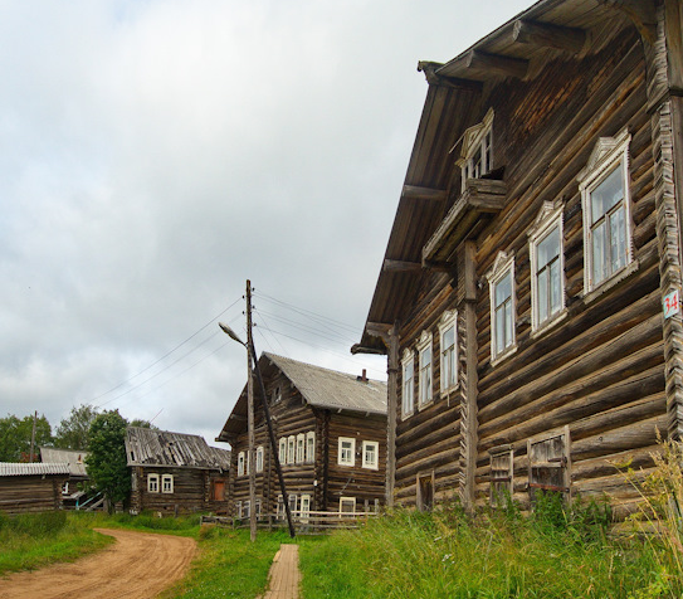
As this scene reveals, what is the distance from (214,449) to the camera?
56.1m

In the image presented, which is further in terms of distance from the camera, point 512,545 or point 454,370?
point 454,370

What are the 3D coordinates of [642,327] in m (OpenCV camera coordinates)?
(2.97, 0.27, 8.00)

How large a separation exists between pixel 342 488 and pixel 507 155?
81.7 ft

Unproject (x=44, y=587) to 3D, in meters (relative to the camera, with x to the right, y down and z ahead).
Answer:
(-5.69, 5.47, 15.79)

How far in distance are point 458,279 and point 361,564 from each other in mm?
5778

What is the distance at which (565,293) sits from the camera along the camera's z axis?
33.3 feet

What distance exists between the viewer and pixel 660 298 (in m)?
7.58

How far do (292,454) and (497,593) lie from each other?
105ft

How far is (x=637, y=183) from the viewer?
8.21 metres

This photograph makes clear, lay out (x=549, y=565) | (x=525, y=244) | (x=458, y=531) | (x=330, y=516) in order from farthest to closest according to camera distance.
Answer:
(x=330, y=516) > (x=525, y=244) > (x=458, y=531) > (x=549, y=565)

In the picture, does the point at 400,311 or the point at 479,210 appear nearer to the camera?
the point at 479,210

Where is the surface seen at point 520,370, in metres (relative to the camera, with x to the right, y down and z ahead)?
(2.59, 1.01, 11.76)

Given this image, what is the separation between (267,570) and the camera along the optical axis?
15948 millimetres

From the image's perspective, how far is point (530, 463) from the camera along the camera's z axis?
35.9 feet

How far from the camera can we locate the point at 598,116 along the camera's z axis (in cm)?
942

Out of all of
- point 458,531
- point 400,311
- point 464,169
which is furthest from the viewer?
point 400,311

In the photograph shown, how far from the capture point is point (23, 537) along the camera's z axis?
25.8 meters

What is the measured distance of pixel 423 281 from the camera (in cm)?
1915

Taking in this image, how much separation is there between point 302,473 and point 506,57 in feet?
88.3

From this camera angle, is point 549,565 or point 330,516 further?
point 330,516

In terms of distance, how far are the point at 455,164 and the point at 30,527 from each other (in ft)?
76.1

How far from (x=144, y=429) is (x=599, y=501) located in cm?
4873
